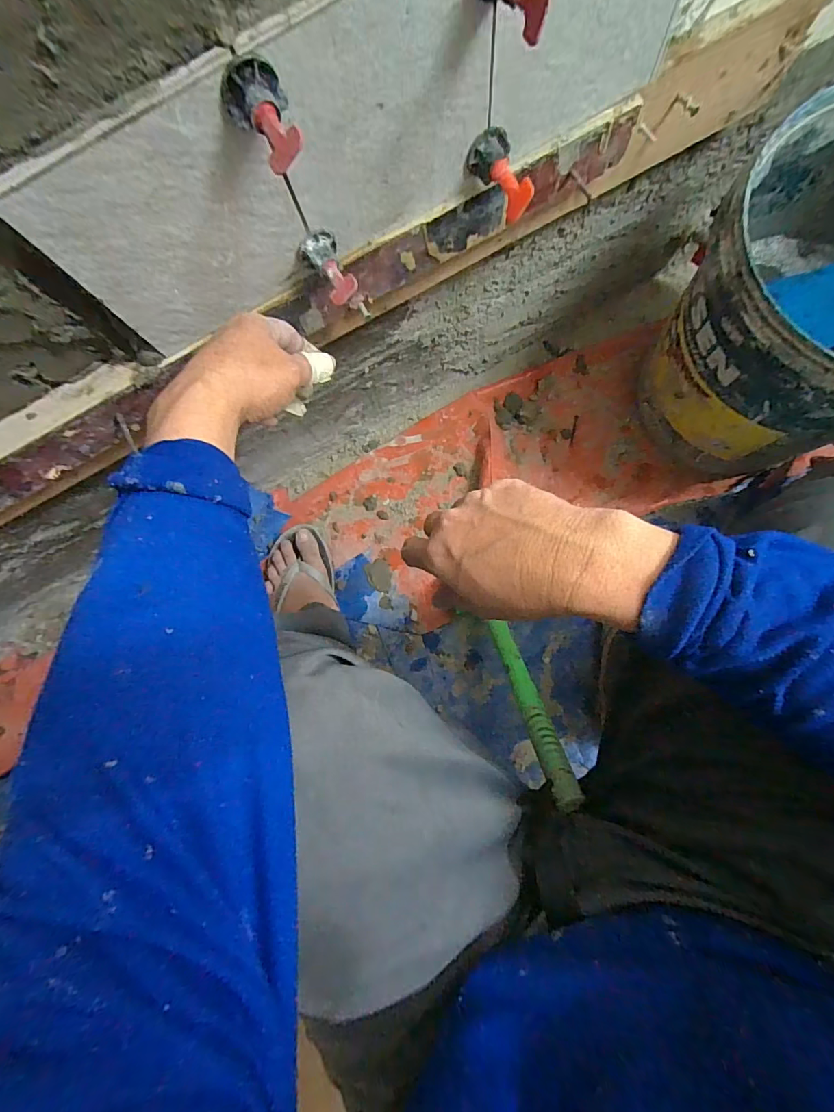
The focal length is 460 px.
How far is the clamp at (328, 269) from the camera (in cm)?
35.7
